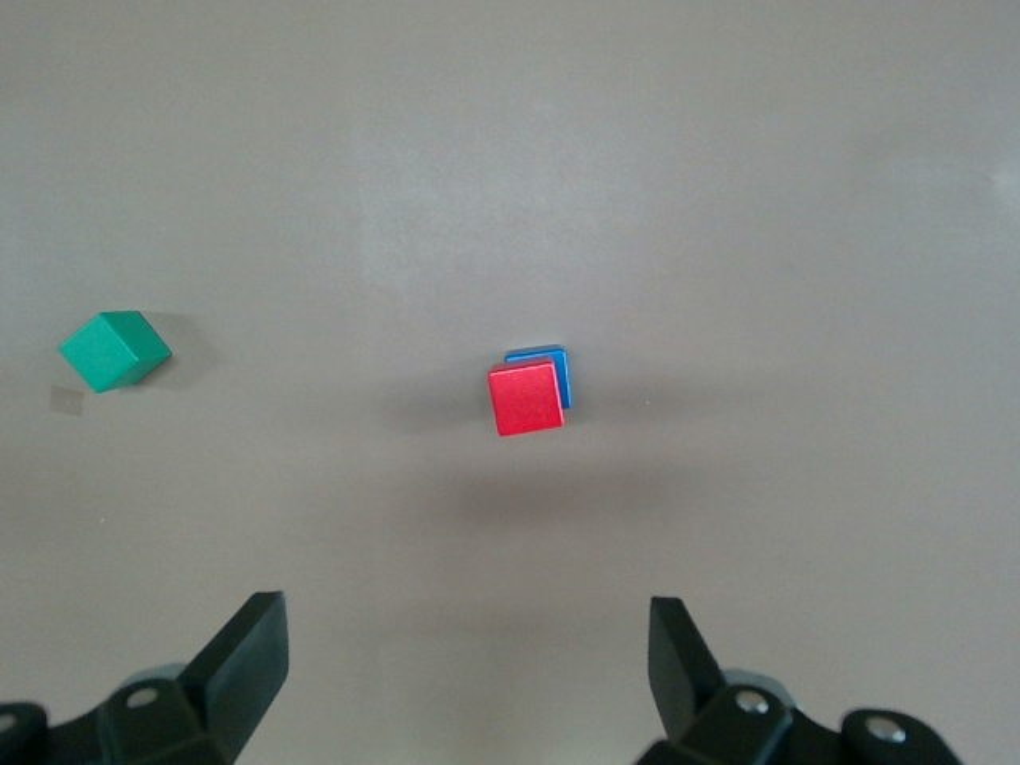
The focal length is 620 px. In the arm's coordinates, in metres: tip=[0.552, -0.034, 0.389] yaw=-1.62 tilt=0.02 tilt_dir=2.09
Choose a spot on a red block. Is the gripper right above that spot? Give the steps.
Red block: at (521, 386)
Spot straight below the gripper: (502, 415)
Error right in the picture ≈ 0.014 m
Error up in the picture ≈ 0.022 m
Picture right, in the arm's axes = (cos(yaw), sin(yaw)) = (cos(-1.62), sin(-1.62)) = (-0.049, -0.999)
Picture up, in the arm's axes = (-sin(yaw), cos(yaw)) = (0.999, -0.049)
Move = error right * picture right + error up * picture up = 0.014 * (-0.049, -0.999) + 0.022 * (0.999, -0.049) = (0.021, -0.015) m
Goal = tip + move = (0.552, -0.034) + (0.021, -0.015) = (0.573, -0.049) m
Length of the move = sqrt(0.021^2 + (-0.015)^2) = 0.026 m
Lined up (within 0.02 m)? 0.026 >= 0.02, so no
